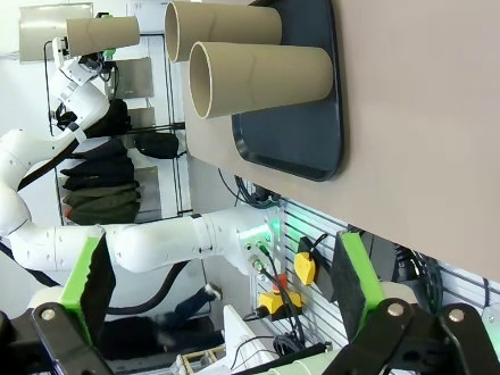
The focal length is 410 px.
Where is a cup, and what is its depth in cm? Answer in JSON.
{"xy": [235, 78], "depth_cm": 42.7}
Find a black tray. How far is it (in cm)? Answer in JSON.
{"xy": [296, 139], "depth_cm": 58.5}
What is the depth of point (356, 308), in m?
0.111
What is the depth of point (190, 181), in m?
4.353
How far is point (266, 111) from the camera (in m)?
0.668
